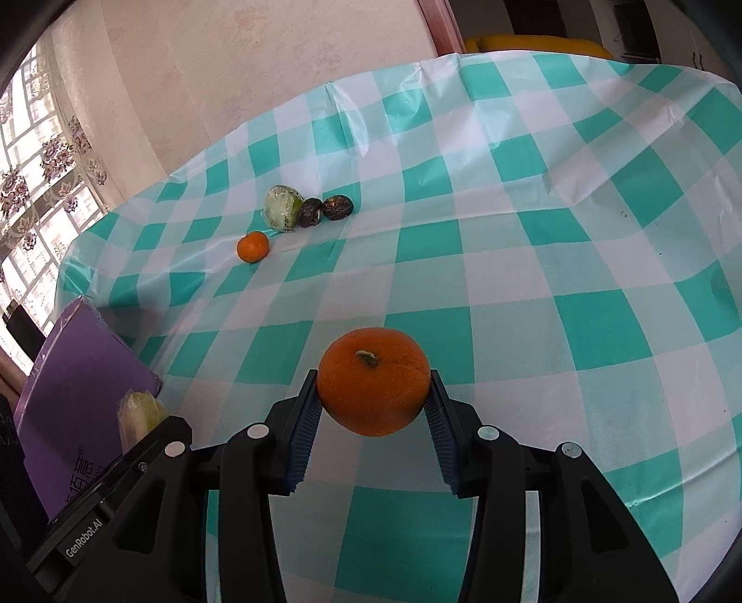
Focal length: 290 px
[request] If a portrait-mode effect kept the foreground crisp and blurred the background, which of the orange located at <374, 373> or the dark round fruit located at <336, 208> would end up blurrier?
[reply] the dark round fruit
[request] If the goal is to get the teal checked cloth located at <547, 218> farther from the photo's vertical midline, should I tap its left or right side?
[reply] left
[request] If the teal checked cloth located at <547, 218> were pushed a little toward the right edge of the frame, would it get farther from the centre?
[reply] yes
